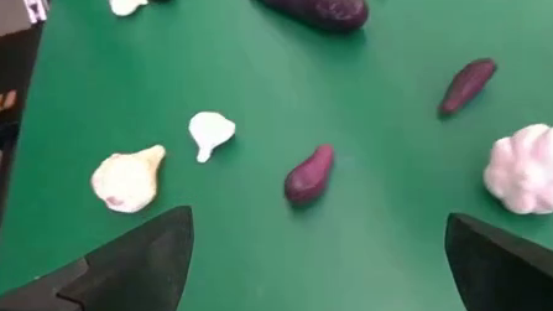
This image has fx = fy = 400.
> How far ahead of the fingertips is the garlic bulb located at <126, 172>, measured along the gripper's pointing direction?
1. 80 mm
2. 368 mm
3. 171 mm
3. 171 mm
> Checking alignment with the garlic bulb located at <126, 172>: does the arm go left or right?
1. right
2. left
2. left
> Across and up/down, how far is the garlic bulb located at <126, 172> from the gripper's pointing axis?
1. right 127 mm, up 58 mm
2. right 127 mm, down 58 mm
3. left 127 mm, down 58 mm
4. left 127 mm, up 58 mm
3. left 127 mm, down 58 mm
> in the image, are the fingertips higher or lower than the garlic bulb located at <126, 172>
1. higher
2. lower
2. lower
